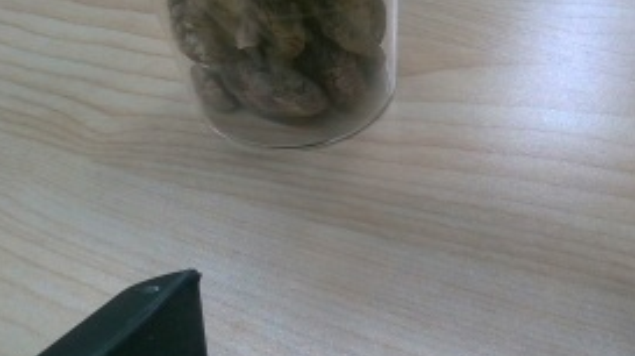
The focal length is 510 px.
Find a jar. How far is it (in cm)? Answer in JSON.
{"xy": [284, 40], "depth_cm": 12.1}
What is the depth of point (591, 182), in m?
0.141
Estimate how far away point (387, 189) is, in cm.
13.9
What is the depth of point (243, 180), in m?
0.141
